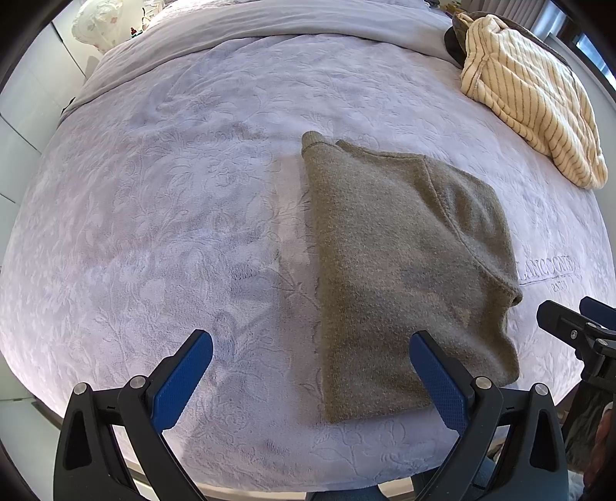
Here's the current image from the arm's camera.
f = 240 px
Between point (263, 71) and point (419, 215), the more distant from the lens is point (263, 71).
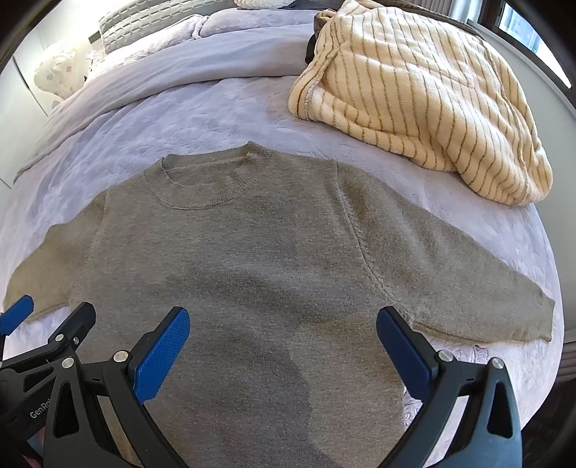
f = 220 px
Between point (103, 206) and point (395, 72), the more distant from the lens is point (103, 206).
